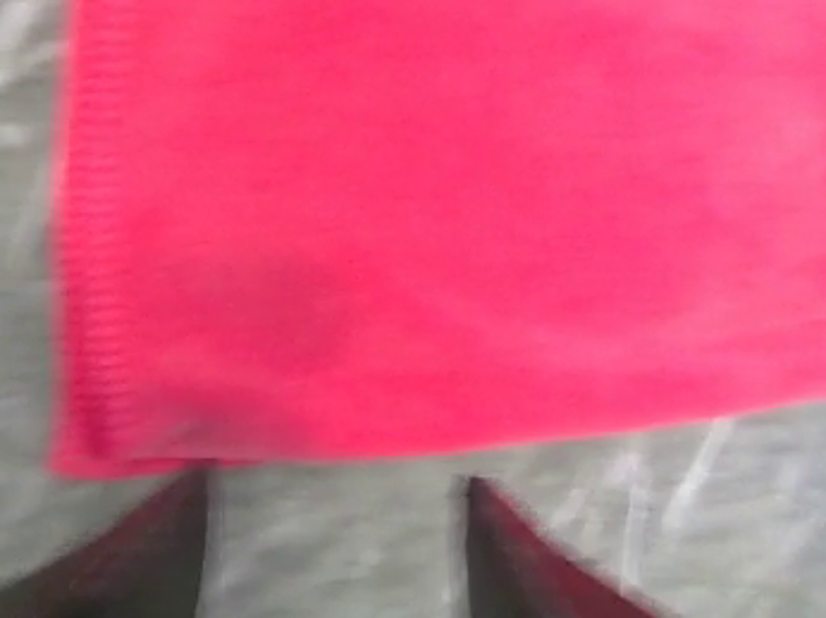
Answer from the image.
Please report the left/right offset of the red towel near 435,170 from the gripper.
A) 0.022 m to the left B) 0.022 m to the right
B) 0.022 m to the right
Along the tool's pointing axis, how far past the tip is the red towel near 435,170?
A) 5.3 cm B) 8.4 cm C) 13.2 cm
C) 13.2 cm
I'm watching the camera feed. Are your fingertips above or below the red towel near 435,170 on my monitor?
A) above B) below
B) below
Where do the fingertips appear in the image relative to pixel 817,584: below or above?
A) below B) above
B) above
